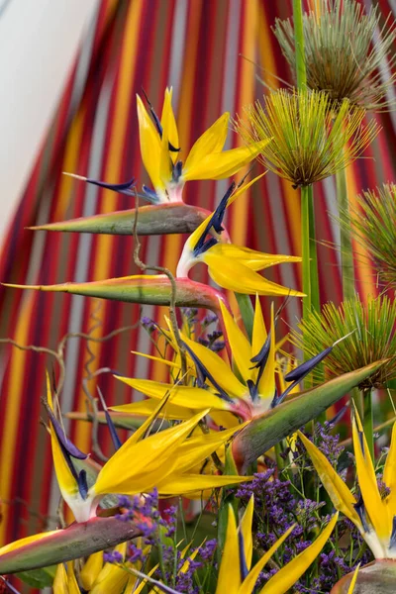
1. What gripper opening do I need for the yellow flower spike at column 64, row 468? In centimeters, please.
2.8
2. The pointed green sheath at column 144, row 224 — how wide is it in reality? In centimeters, please.
2.5
3. Tell me how long the spiky seed head at column 306, row 134 is, end to end. In centimeters, please.
13.3
4. How long is the pointed green sheath at column 144, row 224 in reality? In centimeters, please.
17.5
5. The yellow flower spike at column 64, row 468 length? In centimeters, please.
12.5
6. Estimate the distance that separates the spiky seed head at column 306, row 134 and the yellow flower spike at column 64, row 468. In centimeters, please.
38.5
